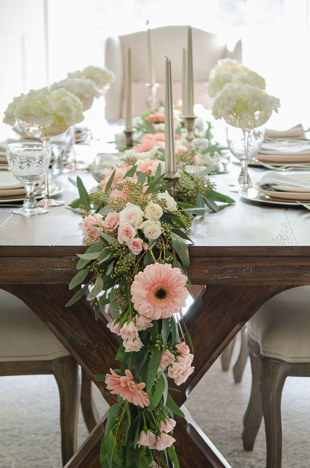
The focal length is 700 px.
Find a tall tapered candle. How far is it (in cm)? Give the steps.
Location: (169, 122)
Opposite edges: (166, 56), (170, 173)
Apparent size = √((170 − 166)² + (173 − 56)²) = 117 px
Physical size ≈ 23.8 cm
Depth = focal length × physical size / apparent size = 700 × 23.8 / 117 = 142.4 cm
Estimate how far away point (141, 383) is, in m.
1.329
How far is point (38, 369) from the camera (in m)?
1.633
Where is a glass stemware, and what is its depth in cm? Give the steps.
Location: (44, 139)
Opposite edges: (40, 125), (51, 205)
Apparent size = √((51 − 40)² + (205 − 125)²) = 81 px
Physical size ≈ 19.4 cm
Depth = focal length × physical size / apparent size = 700 × 19.4 / 81 = 167.7 cm
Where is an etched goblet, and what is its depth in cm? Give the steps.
Location: (29, 171)
Opposite edges: (28, 142), (30, 215)
Apparent size = √((30 − 28)² + (215 − 142)²) = 73 px
Physical size ≈ 16.2 cm
Depth = focal length × physical size / apparent size = 700 × 16.2 / 73 = 155.3 cm
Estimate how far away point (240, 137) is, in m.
1.787
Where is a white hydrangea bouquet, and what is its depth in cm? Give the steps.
Location: (45, 108)
Opposite edges: (5, 111), (82, 106)
Apparent size = √((82 − 5)² + (111 − 106)²) = 77 px
Physical size ≈ 18.0 cm
Depth = focal length × physical size / apparent size = 700 × 18.0 / 77 = 163.6 cm
